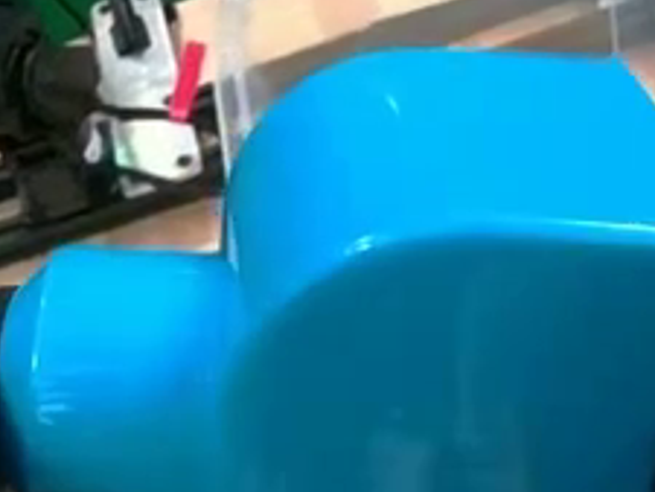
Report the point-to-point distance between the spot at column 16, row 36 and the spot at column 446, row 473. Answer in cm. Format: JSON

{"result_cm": 43.7}

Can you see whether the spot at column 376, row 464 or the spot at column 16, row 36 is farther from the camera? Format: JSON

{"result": "spot at column 16, row 36"}

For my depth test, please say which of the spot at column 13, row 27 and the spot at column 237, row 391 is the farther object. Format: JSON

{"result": "spot at column 13, row 27"}

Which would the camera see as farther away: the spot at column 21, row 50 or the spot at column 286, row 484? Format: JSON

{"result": "spot at column 21, row 50"}

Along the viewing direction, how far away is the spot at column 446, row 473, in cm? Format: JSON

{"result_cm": 7.9}

